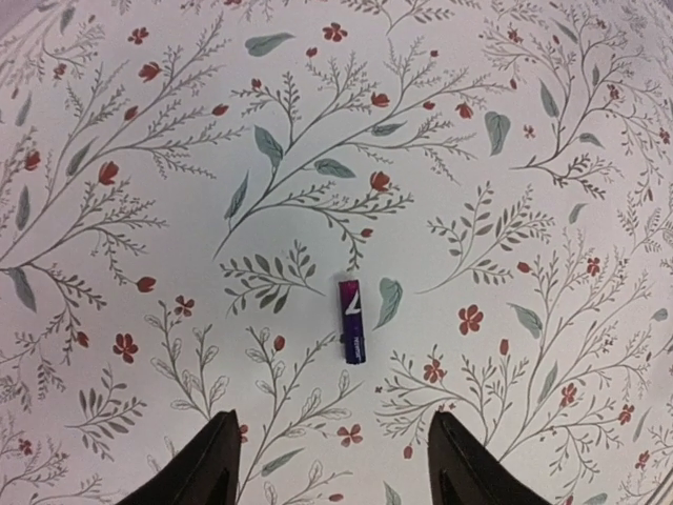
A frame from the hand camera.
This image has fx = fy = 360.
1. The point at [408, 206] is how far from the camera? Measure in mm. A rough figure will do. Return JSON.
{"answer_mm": 197}
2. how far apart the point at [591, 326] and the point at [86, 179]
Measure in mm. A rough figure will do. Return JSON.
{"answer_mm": 344}
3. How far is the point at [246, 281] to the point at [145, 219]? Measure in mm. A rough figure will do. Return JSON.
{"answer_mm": 71}
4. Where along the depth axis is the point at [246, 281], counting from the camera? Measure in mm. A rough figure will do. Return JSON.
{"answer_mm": 186}
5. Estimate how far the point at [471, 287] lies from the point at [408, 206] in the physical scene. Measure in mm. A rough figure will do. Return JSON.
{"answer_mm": 59}
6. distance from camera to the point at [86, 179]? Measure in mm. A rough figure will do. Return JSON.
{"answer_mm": 187}
